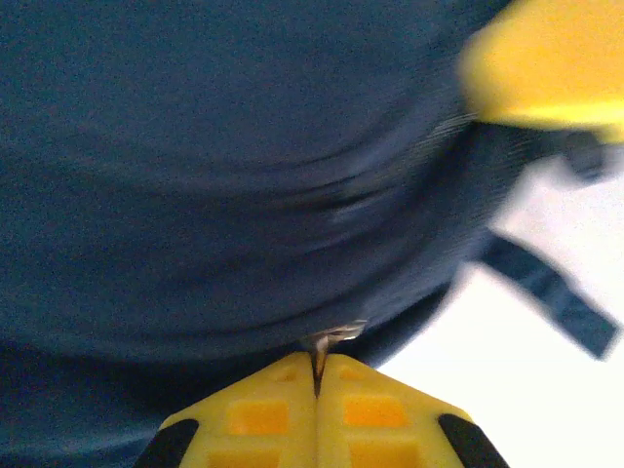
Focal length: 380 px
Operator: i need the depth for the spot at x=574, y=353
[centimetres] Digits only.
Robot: 22.1
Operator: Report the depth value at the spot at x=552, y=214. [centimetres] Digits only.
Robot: 21.7
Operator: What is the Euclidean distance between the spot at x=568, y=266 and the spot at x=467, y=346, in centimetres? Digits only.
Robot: 7.8
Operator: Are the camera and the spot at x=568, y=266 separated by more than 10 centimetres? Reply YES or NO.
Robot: YES
